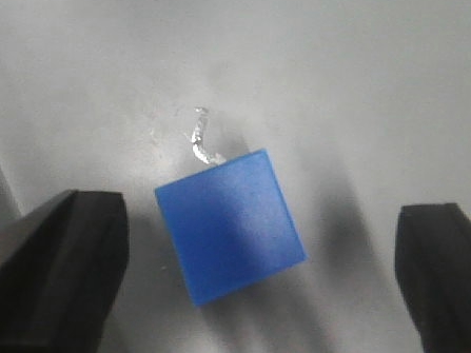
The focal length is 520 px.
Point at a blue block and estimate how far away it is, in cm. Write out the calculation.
Pixel: (229, 220)
Edge pixels: (207, 169), (251, 282)
Apparent span = √((251 - 207)² + (282 - 169)²) = 121 px
Physical span ≈ 3.5 cm
Depth = focal length × physical span / apparent span = 520 × 3.5 / 121 = 15.0 cm
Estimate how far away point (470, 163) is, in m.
0.203
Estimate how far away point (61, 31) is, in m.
0.189
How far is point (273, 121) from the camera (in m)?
0.191
